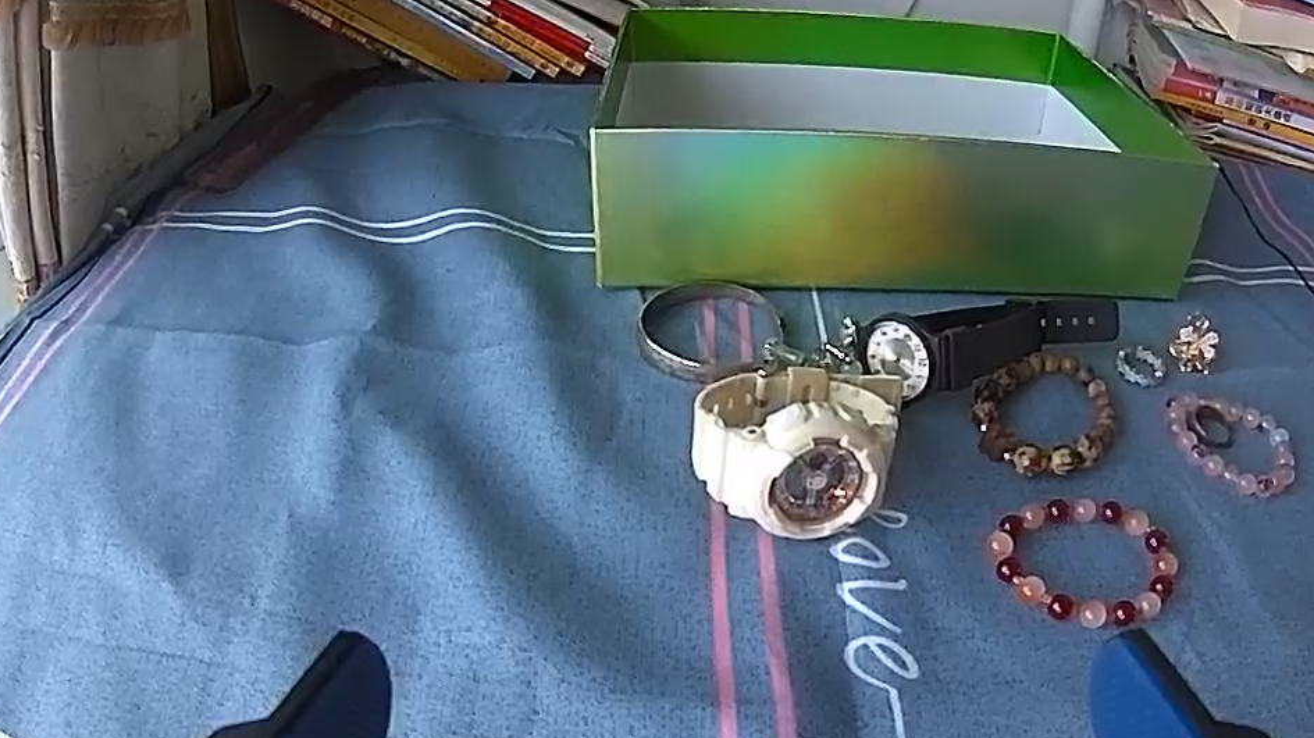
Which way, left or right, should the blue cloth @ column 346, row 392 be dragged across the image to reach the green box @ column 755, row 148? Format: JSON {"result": "right"}
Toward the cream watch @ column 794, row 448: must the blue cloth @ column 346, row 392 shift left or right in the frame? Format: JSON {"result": "right"}
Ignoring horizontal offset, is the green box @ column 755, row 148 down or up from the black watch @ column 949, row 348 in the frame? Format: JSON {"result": "up"}
